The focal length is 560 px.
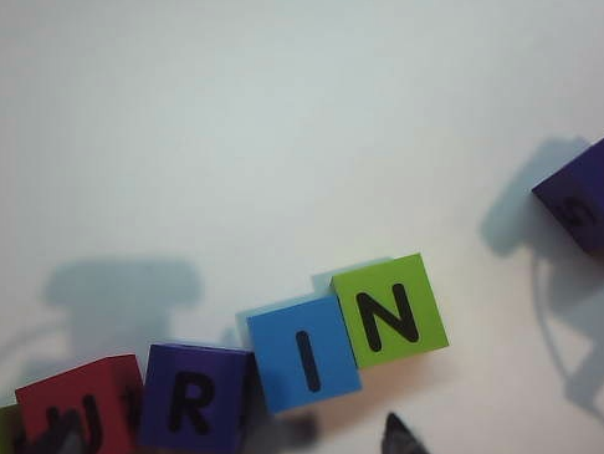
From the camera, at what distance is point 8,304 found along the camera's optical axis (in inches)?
13.95

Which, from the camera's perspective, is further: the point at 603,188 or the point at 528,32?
the point at 528,32

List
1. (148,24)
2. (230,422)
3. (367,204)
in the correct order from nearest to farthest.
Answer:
(230,422) → (367,204) → (148,24)

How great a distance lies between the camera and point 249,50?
383 mm

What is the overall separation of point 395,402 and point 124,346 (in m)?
0.17

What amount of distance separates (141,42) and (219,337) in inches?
8.24

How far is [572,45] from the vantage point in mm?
377

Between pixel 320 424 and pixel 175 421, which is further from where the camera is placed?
pixel 320 424

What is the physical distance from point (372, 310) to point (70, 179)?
0.22 metres

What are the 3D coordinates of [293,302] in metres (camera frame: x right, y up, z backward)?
(-0.005, -0.047, -0.349)

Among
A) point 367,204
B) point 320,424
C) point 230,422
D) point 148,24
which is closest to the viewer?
point 230,422

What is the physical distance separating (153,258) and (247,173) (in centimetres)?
8.1

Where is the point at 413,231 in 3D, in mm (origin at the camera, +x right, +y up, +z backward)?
(70, -3, -355)

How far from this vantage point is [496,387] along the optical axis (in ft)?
1.10

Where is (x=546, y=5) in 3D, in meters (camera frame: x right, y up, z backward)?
(0.164, 0.149, -0.383)

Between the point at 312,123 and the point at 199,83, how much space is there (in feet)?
0.27

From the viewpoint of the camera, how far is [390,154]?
366 millimetres

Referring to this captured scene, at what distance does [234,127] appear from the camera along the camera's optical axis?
0.37 metres

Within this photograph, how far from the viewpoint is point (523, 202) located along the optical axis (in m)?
0.36

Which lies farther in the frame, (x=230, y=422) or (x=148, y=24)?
(x=148, y=24)

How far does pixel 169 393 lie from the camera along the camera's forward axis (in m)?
0.29

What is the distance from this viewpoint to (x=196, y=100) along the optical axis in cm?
37.7

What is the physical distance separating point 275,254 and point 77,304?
128mm
